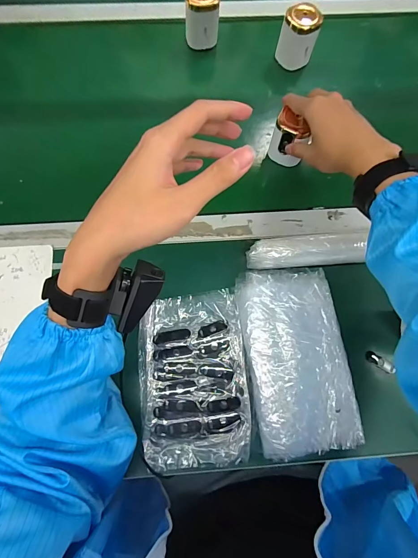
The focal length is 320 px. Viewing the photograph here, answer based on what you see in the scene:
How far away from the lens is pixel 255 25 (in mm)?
559

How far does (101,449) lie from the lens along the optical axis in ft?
0.986

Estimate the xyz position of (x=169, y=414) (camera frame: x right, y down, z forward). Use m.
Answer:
(-0.048, 0.166, 0.387)

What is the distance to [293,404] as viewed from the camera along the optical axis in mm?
381

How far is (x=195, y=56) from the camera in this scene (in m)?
0.604

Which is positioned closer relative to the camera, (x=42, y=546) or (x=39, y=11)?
(x=42, y=546)

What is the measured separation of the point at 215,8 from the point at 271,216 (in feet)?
1.195

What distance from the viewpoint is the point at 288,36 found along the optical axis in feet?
1.816

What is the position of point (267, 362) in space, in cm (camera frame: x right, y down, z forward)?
(7.1, 10.3, 39.2)

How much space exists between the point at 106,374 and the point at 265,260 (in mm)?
249

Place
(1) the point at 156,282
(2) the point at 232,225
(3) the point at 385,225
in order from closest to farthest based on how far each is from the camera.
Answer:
(1) the point at 156,282, (3) the point at 385,225, (2) the point at 232,225

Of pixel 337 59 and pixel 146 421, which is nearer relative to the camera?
pixel 146 421

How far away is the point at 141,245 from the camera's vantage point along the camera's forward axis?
23.7 cm

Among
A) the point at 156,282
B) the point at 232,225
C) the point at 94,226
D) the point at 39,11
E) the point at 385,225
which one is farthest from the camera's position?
the point at 39,11

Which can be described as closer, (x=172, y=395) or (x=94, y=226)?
(x=94, y=226)

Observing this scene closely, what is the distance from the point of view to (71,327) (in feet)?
0.822

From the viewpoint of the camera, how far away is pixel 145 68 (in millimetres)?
997

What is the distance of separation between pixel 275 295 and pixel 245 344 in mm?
75

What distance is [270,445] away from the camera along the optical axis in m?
0.366

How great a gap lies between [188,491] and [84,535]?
0.248 m

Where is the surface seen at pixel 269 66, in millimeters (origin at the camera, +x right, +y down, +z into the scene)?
(111, -391, 595)

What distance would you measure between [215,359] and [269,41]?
21.88 inches

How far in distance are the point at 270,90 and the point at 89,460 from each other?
663 millimetres
